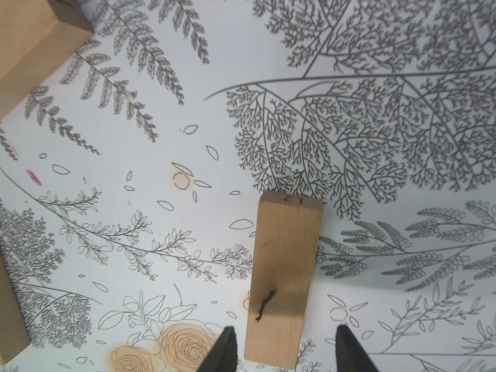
distance, fingertips to the tan block at pixel (14,28) (metres)	0.14
